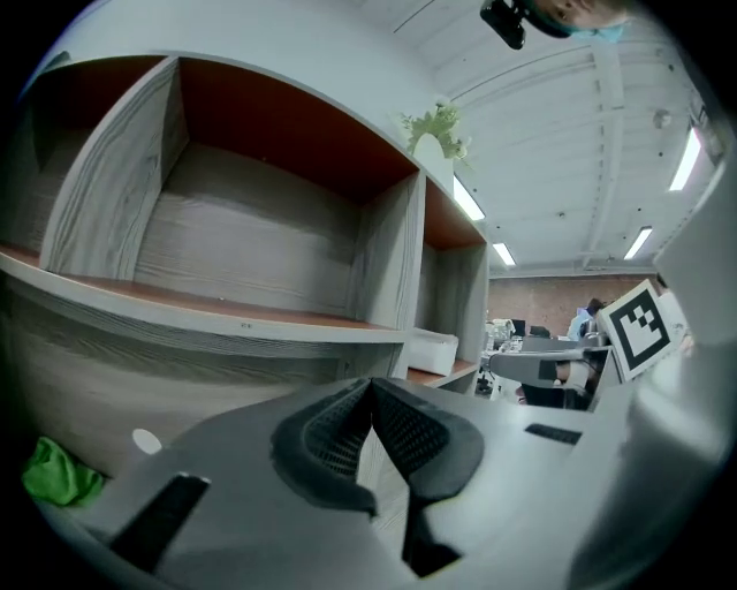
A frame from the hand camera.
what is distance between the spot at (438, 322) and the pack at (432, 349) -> Approximately 18.6 centimetres
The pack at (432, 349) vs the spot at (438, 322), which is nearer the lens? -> The pack at (432, 349)
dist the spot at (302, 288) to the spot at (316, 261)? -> Approximately 4.6 centimetres
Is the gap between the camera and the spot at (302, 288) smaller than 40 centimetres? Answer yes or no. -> Yes
